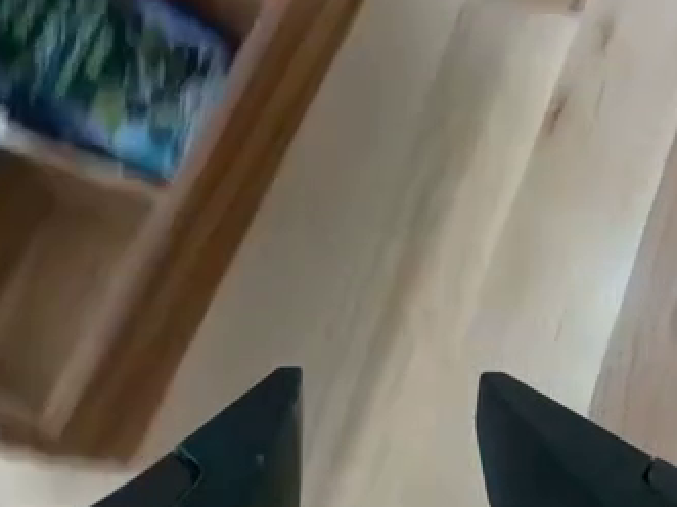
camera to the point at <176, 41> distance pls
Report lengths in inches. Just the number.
8.9
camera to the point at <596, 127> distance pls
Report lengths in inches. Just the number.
9.4
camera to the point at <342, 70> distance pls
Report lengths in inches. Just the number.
10.4
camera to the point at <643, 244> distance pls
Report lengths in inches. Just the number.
8.7
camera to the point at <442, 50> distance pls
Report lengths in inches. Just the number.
10.2
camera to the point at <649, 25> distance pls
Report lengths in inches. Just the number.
9.8
